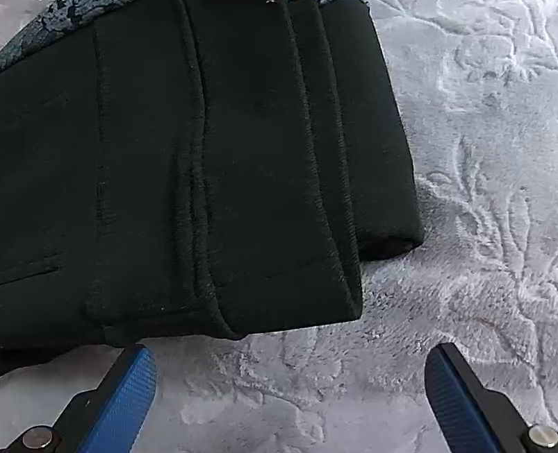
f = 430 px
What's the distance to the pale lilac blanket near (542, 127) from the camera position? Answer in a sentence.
Along the camera's viewing axis, the pale lilac blanket near (542, 127) is 0.156 m out.

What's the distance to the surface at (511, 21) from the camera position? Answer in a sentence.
Along the camera's viewing axis, the surface at (511, 21) is 0.169 m out.

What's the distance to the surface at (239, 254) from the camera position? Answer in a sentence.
Along the camera's viewing axis, the surface at (239, 254) is 0.150 m out.

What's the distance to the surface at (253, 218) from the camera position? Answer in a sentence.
Along the camera's viewing axis, the surface at (253, 218) is 0.151 m out.

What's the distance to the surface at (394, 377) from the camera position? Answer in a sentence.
Along the camera's viewing axis, the surface at (394, 377) is 0.174 m out.

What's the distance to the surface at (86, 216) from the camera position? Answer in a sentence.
Along the camera's viewing axis, the surface at (86, 216) is 0.180 m out.

